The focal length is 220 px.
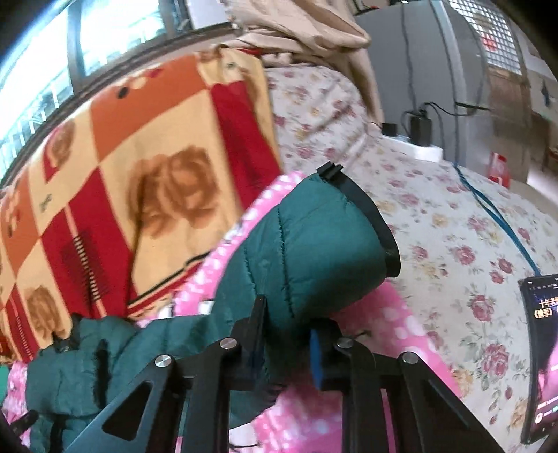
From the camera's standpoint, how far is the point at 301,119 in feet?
1.167

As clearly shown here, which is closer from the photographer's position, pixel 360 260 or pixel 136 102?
pixel 360 260

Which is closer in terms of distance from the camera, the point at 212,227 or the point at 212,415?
the point at 212,415

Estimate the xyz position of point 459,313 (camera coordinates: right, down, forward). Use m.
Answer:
(0.170, 0.063, 0.145)

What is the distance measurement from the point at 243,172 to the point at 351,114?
0.911 ft

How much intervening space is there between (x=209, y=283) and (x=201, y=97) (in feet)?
1.030

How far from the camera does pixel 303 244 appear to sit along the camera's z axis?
10.9 cm

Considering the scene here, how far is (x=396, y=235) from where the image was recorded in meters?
0.242

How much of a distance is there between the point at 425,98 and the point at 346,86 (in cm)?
33.4

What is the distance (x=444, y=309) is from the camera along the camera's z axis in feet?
0.510

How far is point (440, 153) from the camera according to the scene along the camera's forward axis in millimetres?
378

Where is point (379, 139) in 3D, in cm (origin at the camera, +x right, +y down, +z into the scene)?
(25.1, -27.3, 45.5)

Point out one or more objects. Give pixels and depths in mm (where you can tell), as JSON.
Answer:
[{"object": "phone", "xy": [541, 348]}, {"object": "black-edged cuff", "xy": [369, 213]}, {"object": "floral sheet", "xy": [436, 216], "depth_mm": 245}]

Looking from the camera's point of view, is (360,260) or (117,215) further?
(117,215)

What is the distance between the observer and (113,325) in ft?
0.887

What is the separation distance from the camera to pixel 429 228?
233mm

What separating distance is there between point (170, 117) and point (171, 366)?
39.3 centimetres

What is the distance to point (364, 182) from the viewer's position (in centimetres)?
34.4
